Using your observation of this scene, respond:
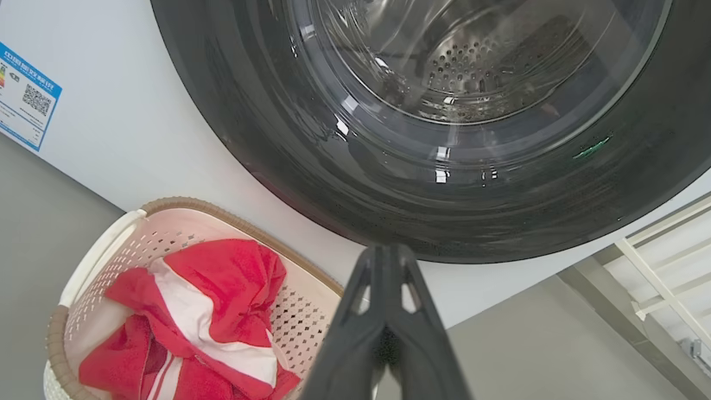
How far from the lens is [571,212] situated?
384mm

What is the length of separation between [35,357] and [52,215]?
0.151 m

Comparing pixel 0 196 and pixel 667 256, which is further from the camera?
pixel 667 256

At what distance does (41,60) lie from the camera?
408 mm

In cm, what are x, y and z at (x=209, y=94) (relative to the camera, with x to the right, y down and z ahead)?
(-12.9, -9.4, 38.8)

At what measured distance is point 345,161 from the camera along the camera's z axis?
1.399 feet

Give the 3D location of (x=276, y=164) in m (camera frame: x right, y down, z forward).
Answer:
(-0.077, -0.035, 0.423)

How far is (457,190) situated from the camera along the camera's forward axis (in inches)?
16.75

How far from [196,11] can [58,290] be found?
313 millimetres

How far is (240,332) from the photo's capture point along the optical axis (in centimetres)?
44.0

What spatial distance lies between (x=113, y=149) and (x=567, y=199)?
1.524ft

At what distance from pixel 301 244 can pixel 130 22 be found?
0.270 metres

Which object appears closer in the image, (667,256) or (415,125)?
(415,125)

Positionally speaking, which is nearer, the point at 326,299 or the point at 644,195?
the point at 644,195

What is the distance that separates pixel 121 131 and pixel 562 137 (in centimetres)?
43.5

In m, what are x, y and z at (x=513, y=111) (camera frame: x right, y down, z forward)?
(0.154, -0.086, 0.395)

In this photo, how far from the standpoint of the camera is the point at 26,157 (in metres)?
0.485

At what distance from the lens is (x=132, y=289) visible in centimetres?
44.2

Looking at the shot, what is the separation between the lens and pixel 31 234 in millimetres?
452

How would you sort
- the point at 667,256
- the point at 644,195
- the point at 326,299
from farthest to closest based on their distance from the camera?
the point at 667,256 → the point at 326,299 → the point at 644,195

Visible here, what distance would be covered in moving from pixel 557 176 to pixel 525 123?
2.38 inches

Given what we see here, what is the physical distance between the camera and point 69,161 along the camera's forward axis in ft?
1.575

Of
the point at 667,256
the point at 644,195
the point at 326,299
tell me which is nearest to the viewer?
the point at 644,195
